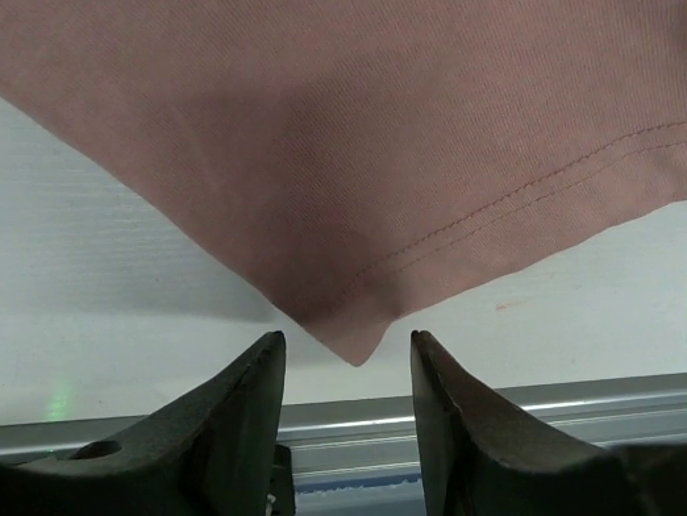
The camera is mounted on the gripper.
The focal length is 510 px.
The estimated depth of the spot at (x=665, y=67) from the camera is 4.1 inches.
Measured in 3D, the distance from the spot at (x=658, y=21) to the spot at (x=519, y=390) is 5.9 inches.
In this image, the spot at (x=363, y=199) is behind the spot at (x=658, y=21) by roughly 1.1 inches.
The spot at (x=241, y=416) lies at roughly 3.7 inches from the camera.
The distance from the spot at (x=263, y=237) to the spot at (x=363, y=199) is 1.1 inches.
